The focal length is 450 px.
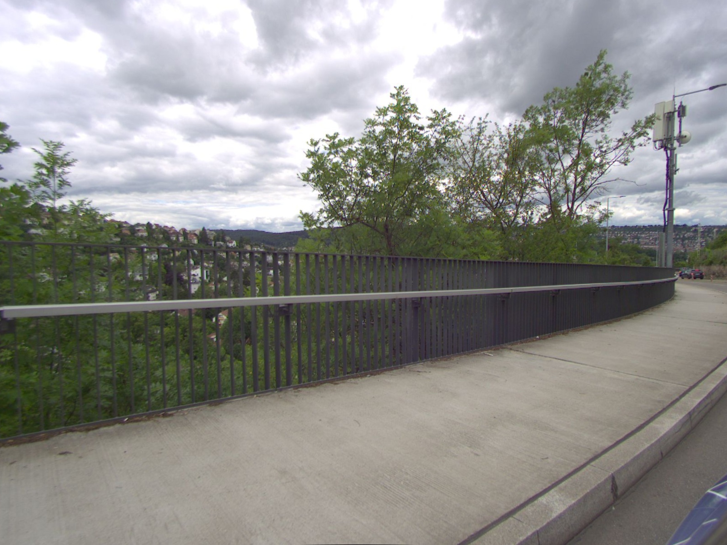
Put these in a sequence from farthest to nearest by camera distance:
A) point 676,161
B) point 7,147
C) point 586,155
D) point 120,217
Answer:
point 676,161 → point 586,155 → point 120,217 → point 7,147

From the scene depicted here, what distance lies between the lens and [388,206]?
839 cm

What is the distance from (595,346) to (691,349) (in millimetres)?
1640

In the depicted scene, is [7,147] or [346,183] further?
[346,183]

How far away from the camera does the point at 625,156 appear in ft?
42.4

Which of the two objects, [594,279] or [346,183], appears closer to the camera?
[346,183]

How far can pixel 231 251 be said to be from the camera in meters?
3.89

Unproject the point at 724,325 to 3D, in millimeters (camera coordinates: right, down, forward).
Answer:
(8253, 1175, 10398)

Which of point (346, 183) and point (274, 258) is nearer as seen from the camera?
point (274, 258)

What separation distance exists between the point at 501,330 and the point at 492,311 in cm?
41

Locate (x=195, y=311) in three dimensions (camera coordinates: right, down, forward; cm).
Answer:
(-140, 31, 374)

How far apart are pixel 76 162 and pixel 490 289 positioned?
17.7 ft

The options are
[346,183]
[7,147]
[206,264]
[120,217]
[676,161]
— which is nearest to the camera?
[206,264]

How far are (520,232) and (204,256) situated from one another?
9.90m

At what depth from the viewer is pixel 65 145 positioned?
4.79 meters

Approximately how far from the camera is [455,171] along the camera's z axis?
461 inches

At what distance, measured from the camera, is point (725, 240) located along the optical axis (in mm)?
77230

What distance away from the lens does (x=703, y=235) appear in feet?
261

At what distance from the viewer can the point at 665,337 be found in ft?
27.8

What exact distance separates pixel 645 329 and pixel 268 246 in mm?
8511

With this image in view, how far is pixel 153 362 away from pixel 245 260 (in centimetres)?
3611

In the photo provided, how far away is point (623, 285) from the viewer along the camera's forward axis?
11329mm

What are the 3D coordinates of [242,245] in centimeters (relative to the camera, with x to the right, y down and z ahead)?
(-108, -23, 402)
